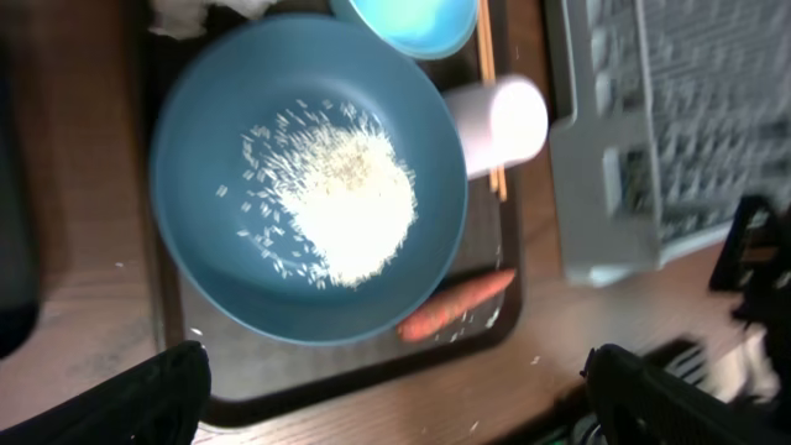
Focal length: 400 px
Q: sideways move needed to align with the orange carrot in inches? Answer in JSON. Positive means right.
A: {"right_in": 2.3}
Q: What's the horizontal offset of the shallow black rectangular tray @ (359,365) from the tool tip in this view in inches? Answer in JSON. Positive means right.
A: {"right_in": -1.2}
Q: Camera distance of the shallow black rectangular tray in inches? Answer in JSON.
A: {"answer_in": 12.1}
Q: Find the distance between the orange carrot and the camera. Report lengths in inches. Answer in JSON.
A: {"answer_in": 13.1}
